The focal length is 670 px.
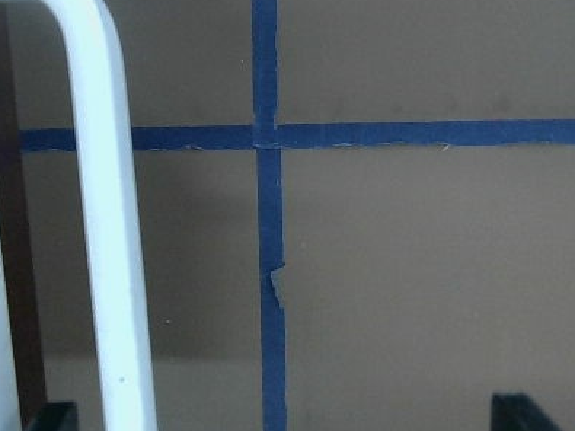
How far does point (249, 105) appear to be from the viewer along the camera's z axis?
0.269 m

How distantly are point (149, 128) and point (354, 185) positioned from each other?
0.087 m

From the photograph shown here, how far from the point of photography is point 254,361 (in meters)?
0.286

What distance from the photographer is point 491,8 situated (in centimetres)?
26.0

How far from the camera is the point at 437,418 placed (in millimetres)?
287

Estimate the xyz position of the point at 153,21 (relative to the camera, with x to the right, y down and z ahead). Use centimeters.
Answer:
(-5.4, -7.9, 26.5)

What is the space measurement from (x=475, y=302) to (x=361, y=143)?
0.255 feet

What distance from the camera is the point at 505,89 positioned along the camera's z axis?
0.265 metres

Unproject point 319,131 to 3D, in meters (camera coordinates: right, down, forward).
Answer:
(0.013, -0.034, 0.270)

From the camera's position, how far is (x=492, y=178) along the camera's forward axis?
10.64 inches

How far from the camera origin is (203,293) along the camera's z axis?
0.282 meters

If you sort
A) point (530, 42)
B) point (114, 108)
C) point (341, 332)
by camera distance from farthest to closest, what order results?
point (341, 332), point (530, 42), point (114, 108)

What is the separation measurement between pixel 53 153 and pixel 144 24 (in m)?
0.067

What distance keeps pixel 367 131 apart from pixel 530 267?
8.3 cm

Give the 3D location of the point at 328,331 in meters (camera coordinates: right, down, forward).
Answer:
(0.016, 0.047, 0.283)

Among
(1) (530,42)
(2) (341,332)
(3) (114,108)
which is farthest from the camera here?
(2) (341,332)

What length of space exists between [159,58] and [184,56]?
0.010 metres

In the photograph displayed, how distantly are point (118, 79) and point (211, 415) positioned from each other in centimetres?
19.1

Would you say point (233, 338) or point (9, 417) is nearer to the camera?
point (9, 417)

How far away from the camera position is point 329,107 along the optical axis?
0.879 feet

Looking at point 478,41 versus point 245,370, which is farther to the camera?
point 245,370

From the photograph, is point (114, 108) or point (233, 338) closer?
point (114, 108)

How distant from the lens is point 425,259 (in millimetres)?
277
